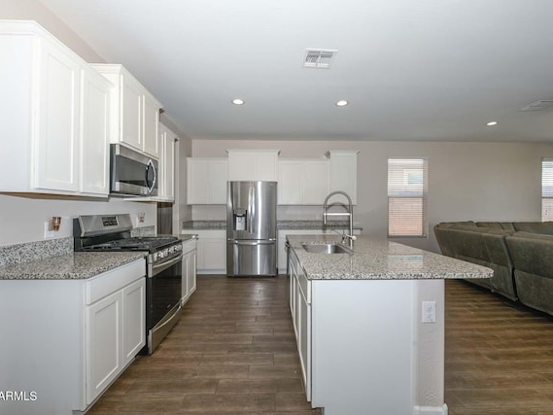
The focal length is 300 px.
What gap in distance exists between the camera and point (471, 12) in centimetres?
206

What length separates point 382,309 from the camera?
1771 mm

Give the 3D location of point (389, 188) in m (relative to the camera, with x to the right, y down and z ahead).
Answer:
(2.31, -0.40, 6.17)

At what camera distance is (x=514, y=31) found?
2282 mm

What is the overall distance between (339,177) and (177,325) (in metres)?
3.74

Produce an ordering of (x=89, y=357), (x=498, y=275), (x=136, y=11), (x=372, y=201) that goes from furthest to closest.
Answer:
1. (x=372, y=201)
2. (x=498, y=275)
3. (x=136, y=11)
4. (x=89, y=357)

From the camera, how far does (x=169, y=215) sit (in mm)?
4859

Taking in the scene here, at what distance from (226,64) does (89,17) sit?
1.10 meters

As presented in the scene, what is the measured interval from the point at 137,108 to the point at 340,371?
2.59 metres

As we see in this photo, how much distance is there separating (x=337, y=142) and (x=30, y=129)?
17.2 ft

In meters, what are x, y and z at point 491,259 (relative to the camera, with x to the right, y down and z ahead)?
(2.82, 0.68, 3.95)

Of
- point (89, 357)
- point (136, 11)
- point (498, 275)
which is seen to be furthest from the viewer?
point (498, 275)

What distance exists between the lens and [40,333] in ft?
5.59

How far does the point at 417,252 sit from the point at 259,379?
5.12ft

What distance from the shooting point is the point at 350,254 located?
2333mm

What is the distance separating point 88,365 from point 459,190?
668 cm

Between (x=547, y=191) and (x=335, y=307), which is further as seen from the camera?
(x=547, y=191)

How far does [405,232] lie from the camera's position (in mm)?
6202

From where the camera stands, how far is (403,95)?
11.8 feet

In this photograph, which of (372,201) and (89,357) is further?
(372,201)

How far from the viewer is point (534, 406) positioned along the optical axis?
1911 millimetres

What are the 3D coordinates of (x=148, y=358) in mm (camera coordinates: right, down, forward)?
(-1054, 1238, 2477)
